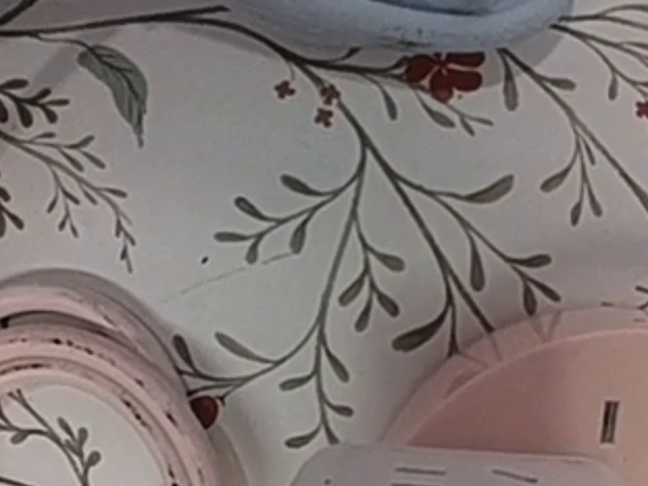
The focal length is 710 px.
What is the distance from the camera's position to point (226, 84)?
15.1cm

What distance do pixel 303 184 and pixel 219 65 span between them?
32mm

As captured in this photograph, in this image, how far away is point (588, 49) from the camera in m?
0.14

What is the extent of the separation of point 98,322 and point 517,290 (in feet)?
0.30

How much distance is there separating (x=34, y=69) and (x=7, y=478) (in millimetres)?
99

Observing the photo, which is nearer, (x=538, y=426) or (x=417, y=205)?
(x=538, y=426)

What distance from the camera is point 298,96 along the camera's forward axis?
0.15 meters

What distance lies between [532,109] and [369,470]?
0.08m

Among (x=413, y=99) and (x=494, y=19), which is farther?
(x=413, y=99)

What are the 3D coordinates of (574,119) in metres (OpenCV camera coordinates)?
(0.051, -0.026, 0.140)

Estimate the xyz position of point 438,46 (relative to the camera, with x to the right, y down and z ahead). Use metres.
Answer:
(0.020, -0.035, 0.123)

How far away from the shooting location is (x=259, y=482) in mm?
152

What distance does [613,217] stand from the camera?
0.14 meters

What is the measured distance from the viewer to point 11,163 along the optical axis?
15.9 centimetres

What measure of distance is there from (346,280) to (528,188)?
4.2 cm

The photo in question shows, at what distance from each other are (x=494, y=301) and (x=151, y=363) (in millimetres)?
75

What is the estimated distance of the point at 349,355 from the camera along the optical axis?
0.15 m

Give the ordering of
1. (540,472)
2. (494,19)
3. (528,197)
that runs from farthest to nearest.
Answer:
(528,197) > (494,19) > (540,472)

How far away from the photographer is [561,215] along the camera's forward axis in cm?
14.1

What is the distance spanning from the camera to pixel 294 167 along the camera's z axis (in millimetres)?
149

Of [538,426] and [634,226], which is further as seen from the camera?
[634,226]

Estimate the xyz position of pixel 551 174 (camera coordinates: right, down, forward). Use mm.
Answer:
(46, -15, 141)

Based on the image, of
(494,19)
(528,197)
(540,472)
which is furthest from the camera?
(528,197)
